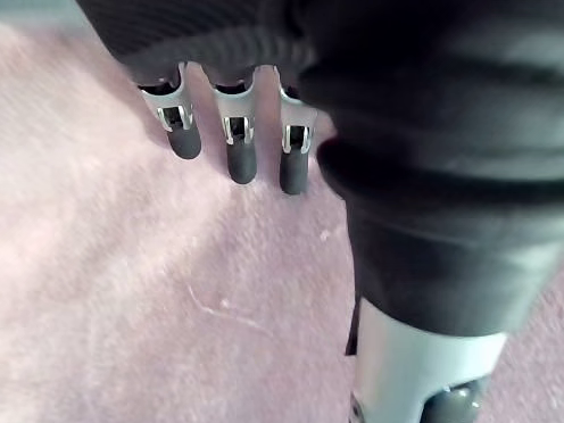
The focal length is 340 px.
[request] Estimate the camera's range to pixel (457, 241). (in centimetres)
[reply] Approximately 5.4 centimetres.
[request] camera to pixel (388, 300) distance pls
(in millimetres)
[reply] Close to 64 millimetres.
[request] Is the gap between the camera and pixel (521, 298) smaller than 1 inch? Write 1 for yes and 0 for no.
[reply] 0
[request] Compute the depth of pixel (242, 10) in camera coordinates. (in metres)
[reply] 0.064 metres from the camera.
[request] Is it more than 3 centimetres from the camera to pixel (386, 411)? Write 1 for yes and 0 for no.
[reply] 1
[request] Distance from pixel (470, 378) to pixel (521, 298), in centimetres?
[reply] Roughly 1.9 centimetres in a straight line.
